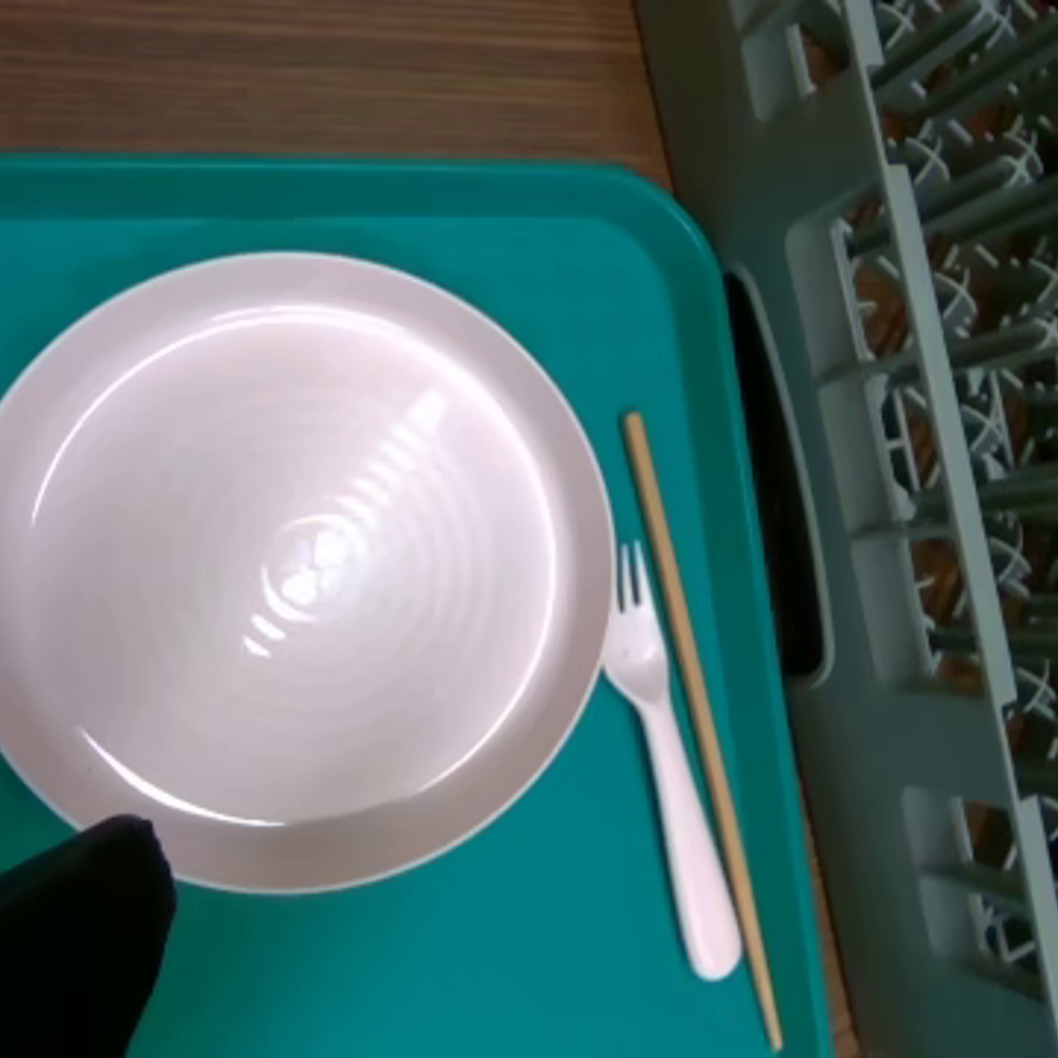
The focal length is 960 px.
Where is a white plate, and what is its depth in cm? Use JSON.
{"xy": [286, 545], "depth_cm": 29.0}
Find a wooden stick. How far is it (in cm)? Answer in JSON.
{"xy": [633, 421], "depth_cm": 33.8}
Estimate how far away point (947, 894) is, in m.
0.31
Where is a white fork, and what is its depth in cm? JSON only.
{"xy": [633, 642], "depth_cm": 33.0}
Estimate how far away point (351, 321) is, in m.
0.30
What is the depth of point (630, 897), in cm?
33.2
